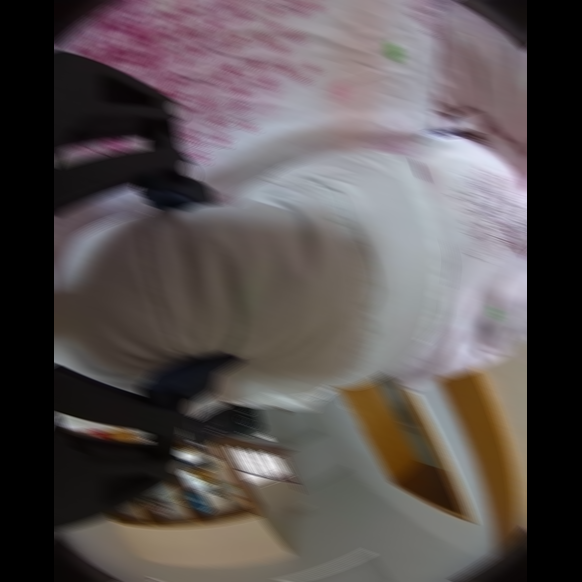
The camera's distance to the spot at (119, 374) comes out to eight centimetres.
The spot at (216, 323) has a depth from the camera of nine centimetres.
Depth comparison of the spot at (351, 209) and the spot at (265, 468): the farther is the spot at (265, 468).
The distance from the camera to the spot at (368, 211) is ten centimetres.
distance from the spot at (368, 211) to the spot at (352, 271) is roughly three centimetres
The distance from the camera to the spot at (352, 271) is ten centimetres.
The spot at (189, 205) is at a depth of eight centimetres.
